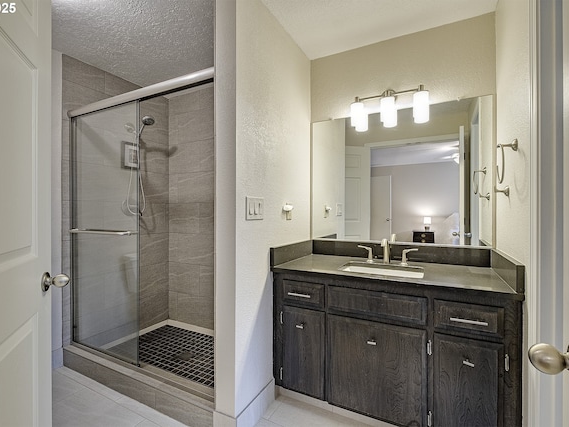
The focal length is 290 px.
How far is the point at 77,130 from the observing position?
230 centimetres

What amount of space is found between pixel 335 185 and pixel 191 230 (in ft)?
4.88

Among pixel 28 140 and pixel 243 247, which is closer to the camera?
pixel 28 140

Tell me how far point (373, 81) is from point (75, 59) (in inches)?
91.3

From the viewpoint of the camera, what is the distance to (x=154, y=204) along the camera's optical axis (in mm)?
2827

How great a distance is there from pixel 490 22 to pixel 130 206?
2.83 metres

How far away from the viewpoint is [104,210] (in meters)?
2.30

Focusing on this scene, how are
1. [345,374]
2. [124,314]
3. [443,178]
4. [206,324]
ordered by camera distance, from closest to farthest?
[345,374] → [443,178] → [124,314] → [206,324]

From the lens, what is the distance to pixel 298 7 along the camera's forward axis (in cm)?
175

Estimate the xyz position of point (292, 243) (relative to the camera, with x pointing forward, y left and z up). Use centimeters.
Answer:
(204, -6, -21)

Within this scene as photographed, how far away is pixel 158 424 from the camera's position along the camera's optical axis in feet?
5.29

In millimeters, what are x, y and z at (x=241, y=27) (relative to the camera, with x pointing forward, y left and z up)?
(1526, 225, 980)

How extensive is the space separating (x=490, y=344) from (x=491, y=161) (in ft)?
3.51

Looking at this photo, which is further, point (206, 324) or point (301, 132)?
point (206, 324)

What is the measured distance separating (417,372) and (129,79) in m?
3.17

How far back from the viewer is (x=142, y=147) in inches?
103

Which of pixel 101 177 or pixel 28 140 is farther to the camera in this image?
pixel 101 177

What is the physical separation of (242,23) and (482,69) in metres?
1.49

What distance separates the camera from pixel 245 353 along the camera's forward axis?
1570 millimetres

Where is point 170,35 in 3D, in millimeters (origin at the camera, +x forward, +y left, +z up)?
(2016, 787, 1232)

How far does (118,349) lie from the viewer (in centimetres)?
218

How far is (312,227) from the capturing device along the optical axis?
91.3 inches

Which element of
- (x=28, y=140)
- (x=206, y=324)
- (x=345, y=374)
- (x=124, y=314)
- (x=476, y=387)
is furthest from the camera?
(x=206, y=324)
